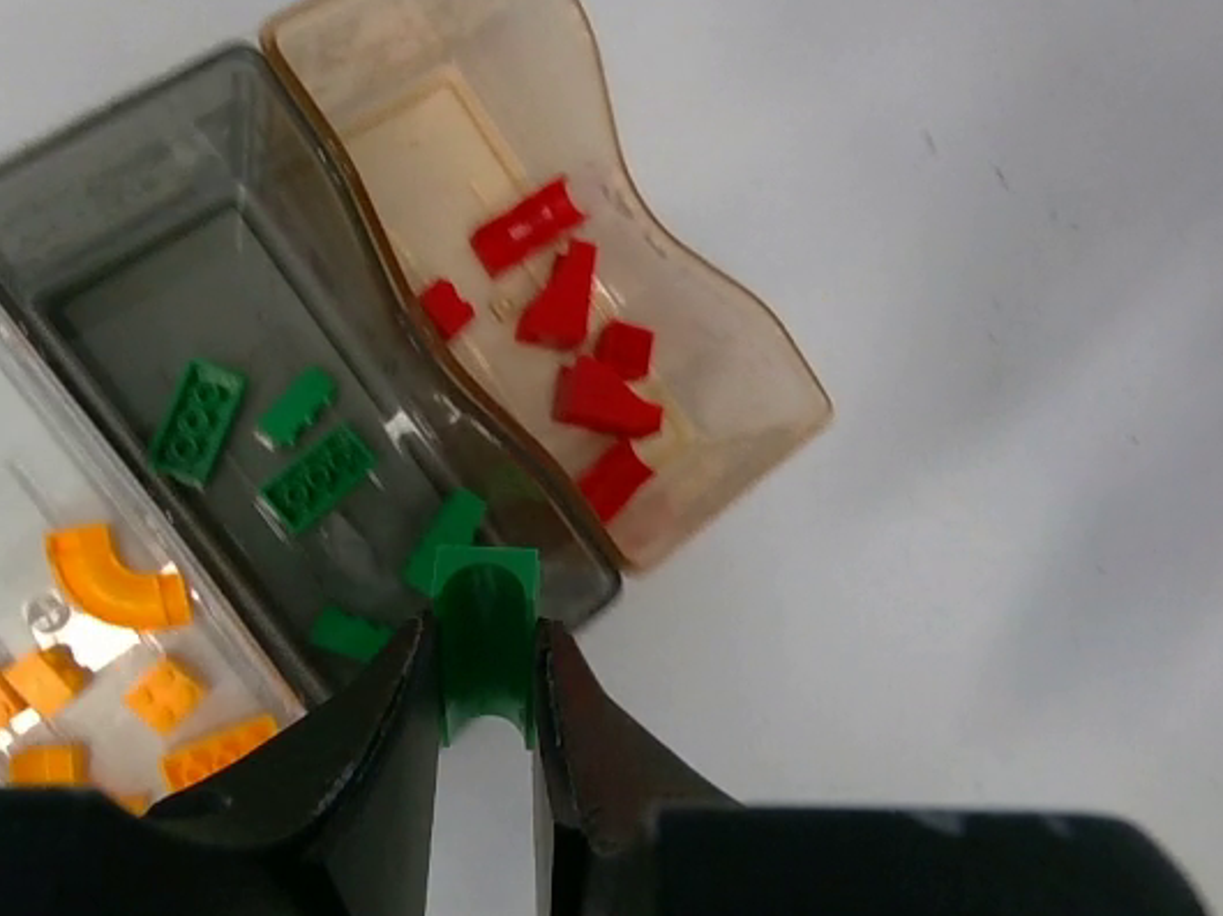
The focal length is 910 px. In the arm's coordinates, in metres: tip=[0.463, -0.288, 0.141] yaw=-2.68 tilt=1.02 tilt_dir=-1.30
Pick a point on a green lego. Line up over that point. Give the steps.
Green lego: pixel (483, 628)
Going straight down, the gripper lands at: (487, 636)
Gap right in the image ≈ -0.003 m
Gap up in the image ≈ 0.001 m
Image right, in the arm's axes = (cos(yaw), sin(yaw)) = (cos(-2.68), sin(-2.68)) = (-0.895, -0.445)
Image up, in the arm's axes = (-sin(yaw), cos(yaw)) = (0.445, -0.895)
Move = gap right · image right + gap up · image up = -0.003 · (-0.895, -0.445) + 0.001 · (0.445, -0.895) = (0.003, 0.000) m
Target = tip + move = (0.463, -0.288) + (0.003, 0.000) = (0.466, -0.288) m
Length of the move = √(0.003² + 0.000²) = 0.003 m
Lined up before moving (within 0.02 m)? 0.003 < 0.02, so yes
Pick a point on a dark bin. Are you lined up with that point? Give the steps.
Dark bin: pixel (137, 227)
Going straight down, the gripper lands at: (487, 636)
Gap right in the image ≈ -0.073 m
Gap up in the image ≈ 0.111 m
Image right, in the arm's axes = (cos(yaw), sin(yaw)) = (cos(-2.68), sin(-2.68)) = (-0.895, -0.445)
Image up, in the arm's axes = (-sin(yaw), cos(yaw)) = (0.445, -0.895)
Move = gap right · image right + gap up · image up = -0.073 · (-0.895, -0.445) + 0.111 · (0.445, -0.895) = (0.115, -0.067) m
Target = tip + move = (0.463, -0.288) + (0.115, -0.067) = (0.578, -0.355) m
Length of the move = √(0.115² + (-0.067)²) = 0.133 m
Lined up (within 0.02 m)? 0.133 ≥ 0.02, so no
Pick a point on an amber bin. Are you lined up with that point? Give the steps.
Amber bin: pixel (711, 273)
Going straight down, the gripper lands at: (487, 636)
Gap right in the image ≈ 0.083 m
Gap up in the image ≈ 0.102 m
Image right, in the arm's axes = (cos(yaw), sin(yaw)) = (cos(-2.68), sin(-2.68)) = (-0.895, -0.445)
Image up, in the arm's axes = (-sin(yaw), cos(yaw)) = (0.445, -0.895)
Move = gap right · image right + gap up · image up = 0.083 · (-0.895, -0.445) + 0.102 · (0.445, -0.895) = (-0.029, -0.128) m
Target = tip + move = (0.463, -0.288) + (-0.029, -0.128) = (0.434, -0.416) m
Length of the move = √((-0.029)² + (-0.128)²) = 0.131 m
Lined up (within 0.02 m)? 0.131 ≥ 0.02, so no
